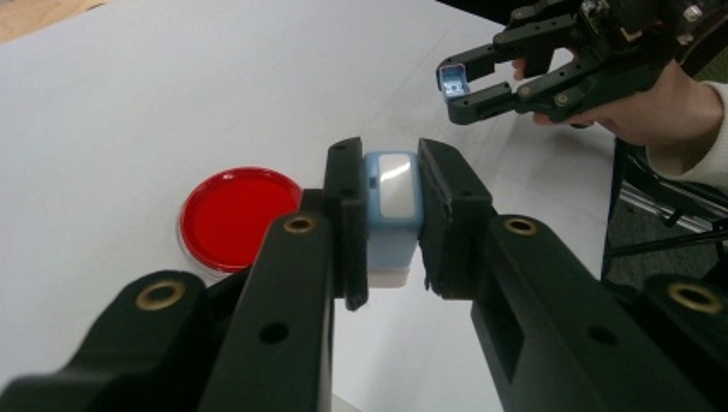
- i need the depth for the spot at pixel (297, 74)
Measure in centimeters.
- 33.8 cm
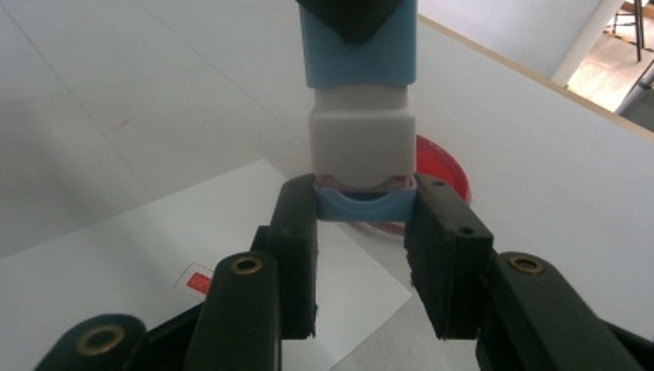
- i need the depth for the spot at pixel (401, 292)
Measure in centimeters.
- 16.3 cm
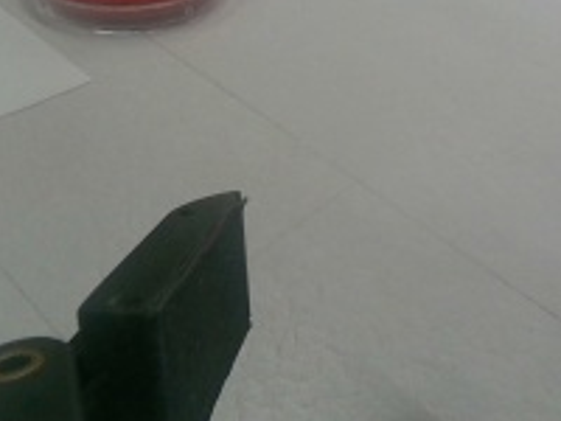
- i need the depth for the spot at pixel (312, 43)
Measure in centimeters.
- 24.7 cm
